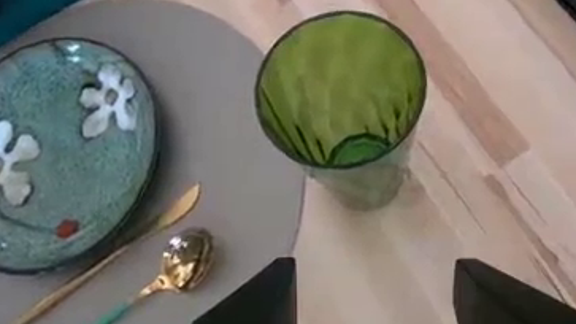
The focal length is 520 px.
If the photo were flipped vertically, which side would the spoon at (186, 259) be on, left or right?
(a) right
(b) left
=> (b) left
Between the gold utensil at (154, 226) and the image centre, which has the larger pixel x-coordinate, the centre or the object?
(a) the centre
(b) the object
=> (a) the centre
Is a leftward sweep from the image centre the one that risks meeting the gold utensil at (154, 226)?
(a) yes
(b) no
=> (a) yes
